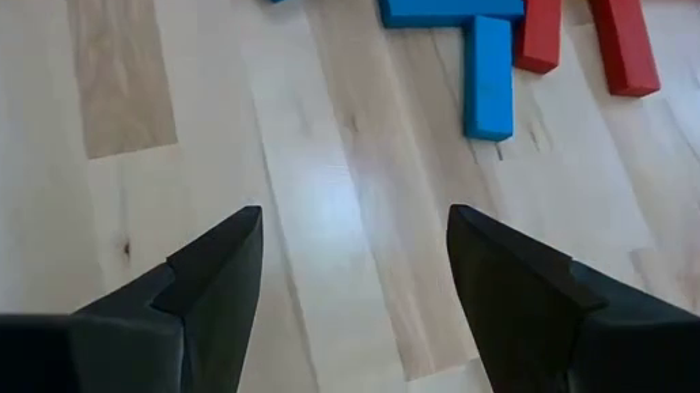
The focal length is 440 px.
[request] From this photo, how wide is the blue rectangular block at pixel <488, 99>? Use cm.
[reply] 2.7 centimetres
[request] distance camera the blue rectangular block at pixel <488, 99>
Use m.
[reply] 0.256 metres
